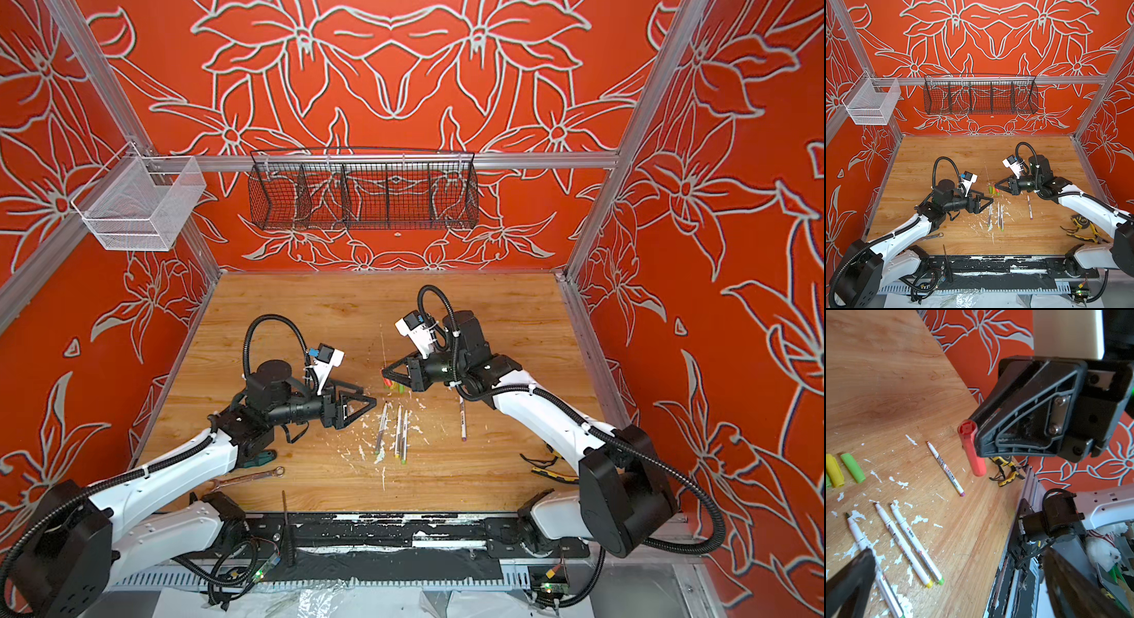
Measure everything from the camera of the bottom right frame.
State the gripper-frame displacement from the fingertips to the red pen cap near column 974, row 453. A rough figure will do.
right by 1 cm, up by 4 cm, forward by 4 cm

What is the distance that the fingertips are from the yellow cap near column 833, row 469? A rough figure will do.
20 cm

